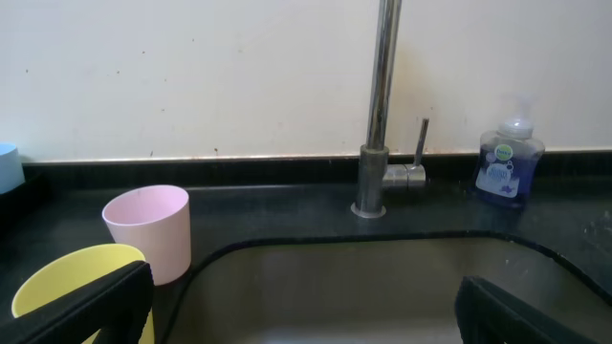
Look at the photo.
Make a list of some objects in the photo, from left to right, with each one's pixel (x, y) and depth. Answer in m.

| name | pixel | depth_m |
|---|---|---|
| yellow cup | [73, 270] | 0.239 |
| pink cup | [154, 220] | 0.345 |
| metal faucet | [375, 175] | 0.416 |
| sink basin | [391, 291] | 0.427 |
| purple soap bottle | [510, 155] | 0.446 |

